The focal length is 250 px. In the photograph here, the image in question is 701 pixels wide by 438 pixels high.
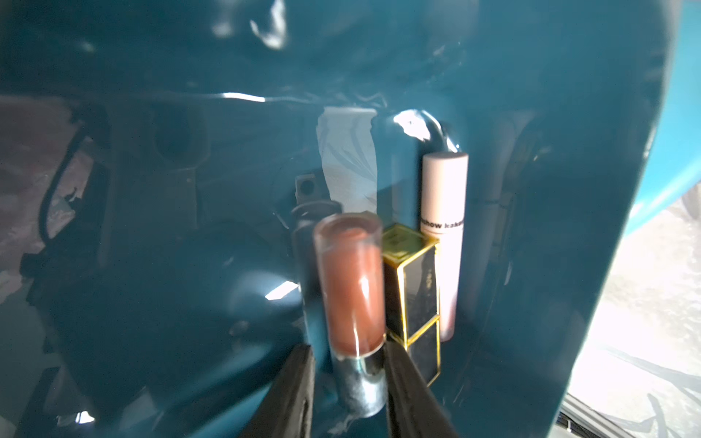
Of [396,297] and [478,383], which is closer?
[396,297]

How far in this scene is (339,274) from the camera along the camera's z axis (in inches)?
3.10

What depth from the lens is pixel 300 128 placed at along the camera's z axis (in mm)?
75

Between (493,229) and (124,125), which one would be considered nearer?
(124,125)

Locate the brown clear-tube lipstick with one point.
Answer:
[353, 288]

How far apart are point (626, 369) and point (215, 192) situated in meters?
0.78

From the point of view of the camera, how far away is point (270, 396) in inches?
2.67

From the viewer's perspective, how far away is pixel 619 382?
1.664ft

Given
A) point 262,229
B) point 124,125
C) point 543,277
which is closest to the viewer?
point 124,125

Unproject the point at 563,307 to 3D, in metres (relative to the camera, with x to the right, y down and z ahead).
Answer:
(0.092, 0.036, 0.105)

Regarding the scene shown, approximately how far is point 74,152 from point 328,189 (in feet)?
0.20

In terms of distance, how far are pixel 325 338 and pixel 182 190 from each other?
7.6cm

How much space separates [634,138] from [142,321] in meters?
0.15

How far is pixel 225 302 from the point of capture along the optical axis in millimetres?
75

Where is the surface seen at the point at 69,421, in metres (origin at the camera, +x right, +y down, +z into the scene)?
(-0.069, 0.047, 0.060)

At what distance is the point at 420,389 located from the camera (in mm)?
69

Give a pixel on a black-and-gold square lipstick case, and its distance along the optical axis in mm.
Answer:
[416,288], 97 mm

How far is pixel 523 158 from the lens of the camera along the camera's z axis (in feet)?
0.34

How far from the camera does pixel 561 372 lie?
0.11 meters
